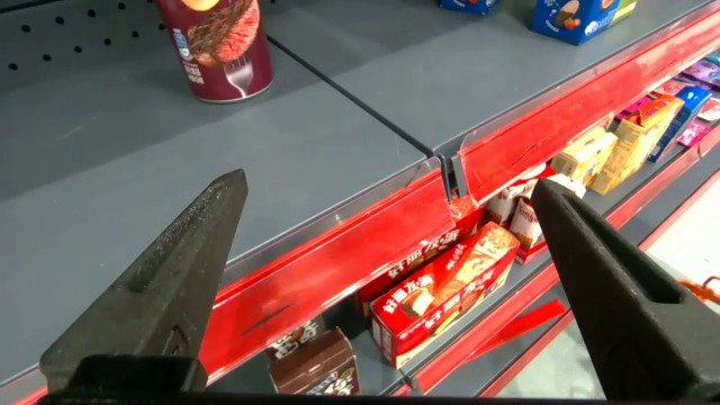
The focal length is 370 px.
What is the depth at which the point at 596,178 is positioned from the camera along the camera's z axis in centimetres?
70.5

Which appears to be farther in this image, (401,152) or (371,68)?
(371,68)

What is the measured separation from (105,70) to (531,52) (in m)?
0.363

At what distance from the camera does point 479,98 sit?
0.266 m

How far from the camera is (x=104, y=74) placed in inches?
12.14

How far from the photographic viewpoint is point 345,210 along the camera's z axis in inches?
7.81

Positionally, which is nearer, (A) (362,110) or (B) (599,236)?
(B) (599,236)

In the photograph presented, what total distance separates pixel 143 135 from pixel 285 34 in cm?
16.4

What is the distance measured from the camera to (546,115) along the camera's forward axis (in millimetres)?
277

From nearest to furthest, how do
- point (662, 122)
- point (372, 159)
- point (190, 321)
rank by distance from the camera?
1. point (190, 321)
2. point (372, 159)
3. point (662, 122)

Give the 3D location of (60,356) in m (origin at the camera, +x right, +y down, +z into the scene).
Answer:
(-0.052, 0.026, 0.064)

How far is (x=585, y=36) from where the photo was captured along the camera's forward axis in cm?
32.0

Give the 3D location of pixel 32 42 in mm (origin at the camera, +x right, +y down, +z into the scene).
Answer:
(-259, -131, 293)

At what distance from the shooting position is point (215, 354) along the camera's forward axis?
0.177 metres

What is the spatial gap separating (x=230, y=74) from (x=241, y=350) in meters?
0.188

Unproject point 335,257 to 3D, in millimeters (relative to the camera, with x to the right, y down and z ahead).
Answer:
(-12, 27, 202)

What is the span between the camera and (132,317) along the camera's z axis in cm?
7.1

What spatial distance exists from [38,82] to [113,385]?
0.356m

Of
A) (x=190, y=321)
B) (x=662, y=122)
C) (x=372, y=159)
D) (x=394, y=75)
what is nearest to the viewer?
(x=190, y=321)

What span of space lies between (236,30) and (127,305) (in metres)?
0.228

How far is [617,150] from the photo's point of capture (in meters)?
0.670

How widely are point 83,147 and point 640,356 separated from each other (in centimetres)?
30.7

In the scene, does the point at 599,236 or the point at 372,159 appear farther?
the point at 372,159
